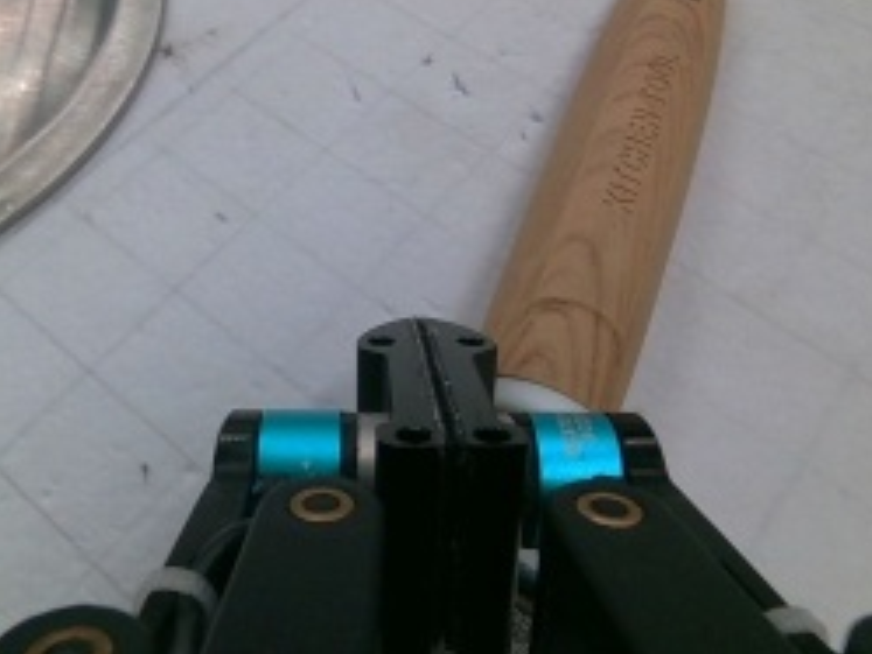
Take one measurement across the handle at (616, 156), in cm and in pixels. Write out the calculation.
True size ≈ 2.4 cm
Edges: (553, 135), (686, 180)
Size in pixels = √((686 - 553)² + (180 - 135)²) = 140 px
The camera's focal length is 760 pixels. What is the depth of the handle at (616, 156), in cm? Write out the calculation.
Depth = focal length × true size / size in pixels = 760 × 2.4 / 140 = 13.0 cm
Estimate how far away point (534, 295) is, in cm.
11.3
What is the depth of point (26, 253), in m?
0.133
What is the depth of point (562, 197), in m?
0.122
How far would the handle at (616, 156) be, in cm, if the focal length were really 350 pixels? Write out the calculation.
Depth = focal length × true size / size in pixels = 350 × 2.4 / 140 = 6.0 cm
